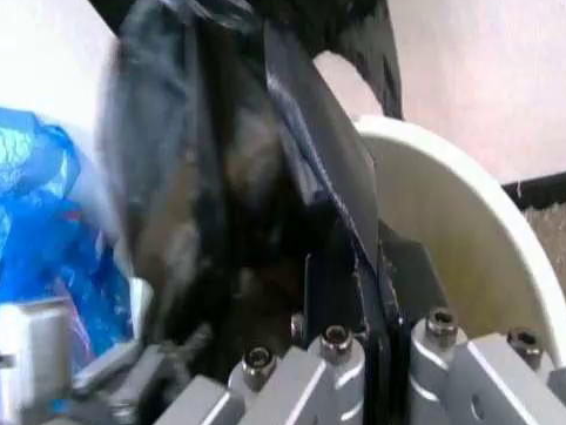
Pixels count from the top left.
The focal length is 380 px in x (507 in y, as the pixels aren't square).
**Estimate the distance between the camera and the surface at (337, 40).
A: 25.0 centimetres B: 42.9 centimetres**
B

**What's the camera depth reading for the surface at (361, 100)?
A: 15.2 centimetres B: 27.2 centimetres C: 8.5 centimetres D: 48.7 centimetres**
D

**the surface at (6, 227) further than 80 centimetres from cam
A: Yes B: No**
B

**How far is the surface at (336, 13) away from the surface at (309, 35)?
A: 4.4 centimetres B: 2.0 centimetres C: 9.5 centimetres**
A

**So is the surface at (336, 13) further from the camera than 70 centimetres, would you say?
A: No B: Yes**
A

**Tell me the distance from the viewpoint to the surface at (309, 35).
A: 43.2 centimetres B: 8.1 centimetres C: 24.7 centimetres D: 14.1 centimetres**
A

